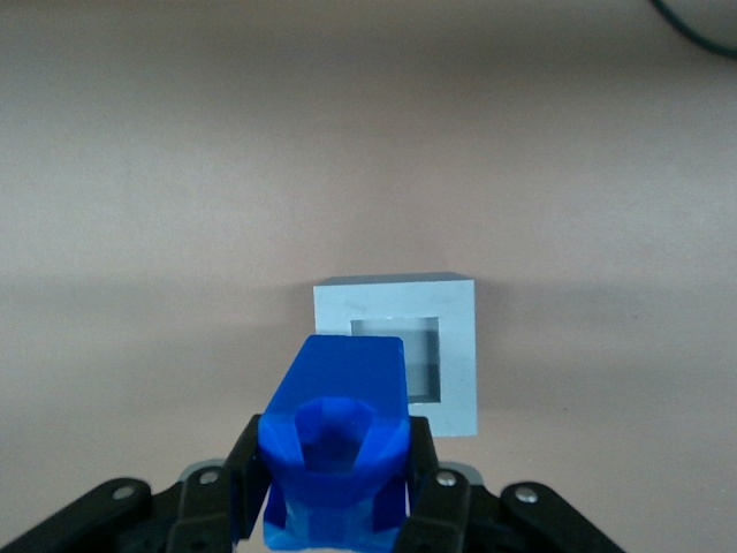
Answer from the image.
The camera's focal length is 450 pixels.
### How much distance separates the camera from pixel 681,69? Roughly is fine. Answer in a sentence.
In this image, the depth of pixel 681,69 is roughly 31 centimeters.

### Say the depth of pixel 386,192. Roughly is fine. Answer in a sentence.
The estimated depth of pixel 386,192 from the camera is 32 centimeters.

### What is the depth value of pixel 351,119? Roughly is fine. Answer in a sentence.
Pixel 351,119 appears at a camera distance of 32 centimeters.

